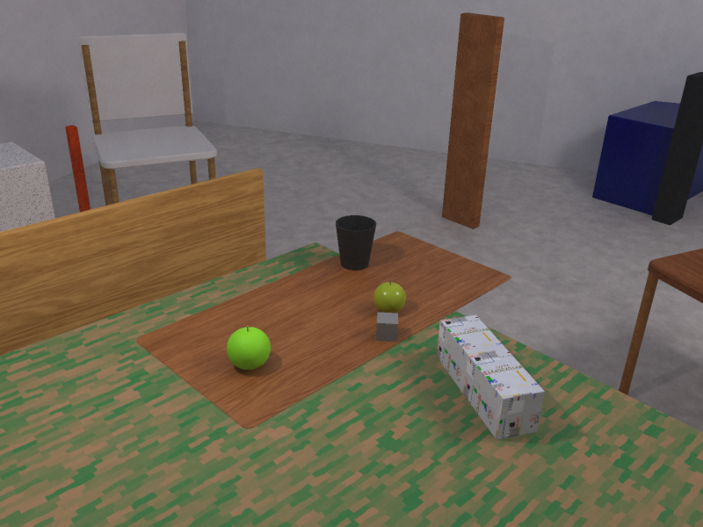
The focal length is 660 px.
i need the depth for the cup at x=355, y=241
Options: 79 centimetres | 135 centimetres

135 centimetres

Check which of the box at x=489, y=377 and the block at x=387, y=327 is farther from the camera.
Options: the box | the block

the block

What depth would a depth sensor at the camera report for point x=477, y=376?
Options: 97 centimetres | 212 centimetres | 44 centimetres

97 centimetres

How much farther from the viewer is point x=278, y=304 than point x=510, y=388?
Options: 33 centimetres | 16 centimetres

33 centimetres

I'd like to know the distance between the cup at x=355, y=241 and the block at x=387, y=327.
Options: 27 centimetres | 13 centimetres

27 centimetres

What's the straight distance from the box at x=489, y=377 over to point x=222, y=362?
Options: 43 centimetres | 91 centimetres | 404 centimetres | 192 centimetres

43 centimetres

How far off is point x=189, y=400 from whoever took this picture?
Options: 100 centimetres | 48 centimetres

100 centimetres

